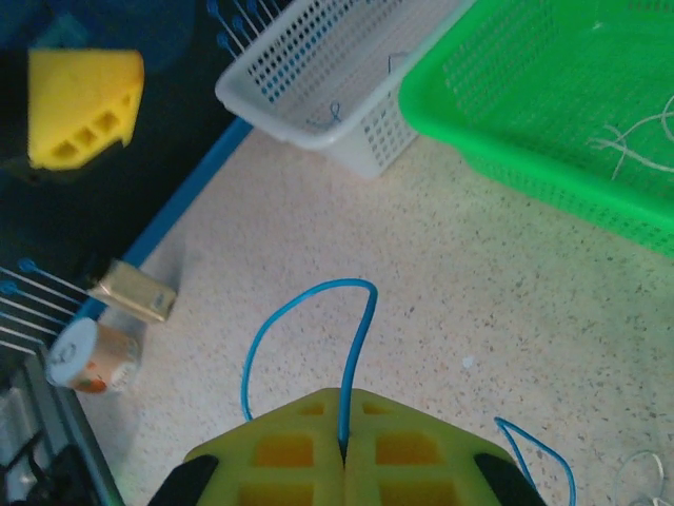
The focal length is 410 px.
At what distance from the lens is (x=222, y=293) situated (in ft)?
1.528

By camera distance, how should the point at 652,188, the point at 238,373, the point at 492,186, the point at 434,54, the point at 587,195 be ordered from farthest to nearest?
1. the point at 238,373
2. the point at 492,186
3. the point at 434,54
4. the point at 652,188
5. the point at 587,195

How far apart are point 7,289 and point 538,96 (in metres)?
0.681

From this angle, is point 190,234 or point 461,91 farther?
point 190,234

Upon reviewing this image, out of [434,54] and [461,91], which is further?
[461,91]

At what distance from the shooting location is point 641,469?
0.743 feet

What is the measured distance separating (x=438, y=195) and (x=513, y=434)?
0.705 feet

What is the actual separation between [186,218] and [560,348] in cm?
48.9

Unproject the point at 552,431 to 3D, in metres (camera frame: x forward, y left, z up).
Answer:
(0.255, -0.133, -0.109)

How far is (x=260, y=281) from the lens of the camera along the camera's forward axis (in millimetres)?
445

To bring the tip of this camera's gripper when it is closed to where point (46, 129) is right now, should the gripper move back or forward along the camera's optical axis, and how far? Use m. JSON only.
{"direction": "forward", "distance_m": 0.086}

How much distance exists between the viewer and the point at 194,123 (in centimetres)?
64.1

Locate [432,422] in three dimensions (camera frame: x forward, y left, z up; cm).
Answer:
(7.3, -1.7, -2.9)

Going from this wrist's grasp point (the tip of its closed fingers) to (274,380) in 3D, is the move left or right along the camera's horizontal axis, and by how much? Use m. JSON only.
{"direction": "left", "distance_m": 0.060}

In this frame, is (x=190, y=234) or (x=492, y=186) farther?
(x=190, y=234)

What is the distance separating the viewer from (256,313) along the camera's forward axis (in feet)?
1.395

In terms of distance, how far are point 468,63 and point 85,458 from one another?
1.799ft

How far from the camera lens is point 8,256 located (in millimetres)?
537

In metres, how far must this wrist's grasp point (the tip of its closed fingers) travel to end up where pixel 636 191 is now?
0.199

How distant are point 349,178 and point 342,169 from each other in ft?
0.063

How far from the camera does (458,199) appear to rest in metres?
0.377

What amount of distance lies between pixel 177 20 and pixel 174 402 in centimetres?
50.8

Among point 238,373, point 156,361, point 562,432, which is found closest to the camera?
point 562,432

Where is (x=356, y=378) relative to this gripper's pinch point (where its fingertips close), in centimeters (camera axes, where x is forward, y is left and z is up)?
(24.3, -1.3, -6.4)

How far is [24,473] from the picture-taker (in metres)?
0.454

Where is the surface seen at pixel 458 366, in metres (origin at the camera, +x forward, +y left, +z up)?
(0.302, -0.088, -0.080)

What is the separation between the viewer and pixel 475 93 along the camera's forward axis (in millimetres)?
377
